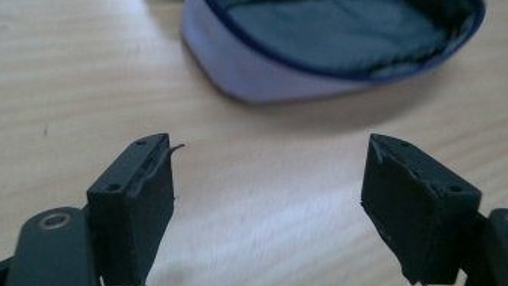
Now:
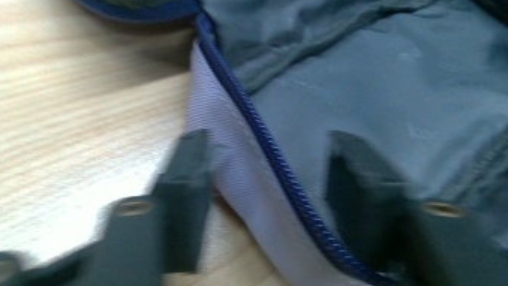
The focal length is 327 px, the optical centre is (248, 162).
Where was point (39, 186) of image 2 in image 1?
hidden
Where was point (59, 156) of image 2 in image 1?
hidden
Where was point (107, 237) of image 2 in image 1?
on the gripper
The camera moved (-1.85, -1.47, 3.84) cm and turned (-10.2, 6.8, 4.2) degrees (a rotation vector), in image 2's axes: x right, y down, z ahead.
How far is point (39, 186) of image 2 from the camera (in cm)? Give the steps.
Match in image 1: hidden, so can't triangulate
Depth: about 10.8 cm
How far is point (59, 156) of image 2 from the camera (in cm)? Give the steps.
Match in image 1: hidden, so can't triangulate
Depth: about 11.3 cm
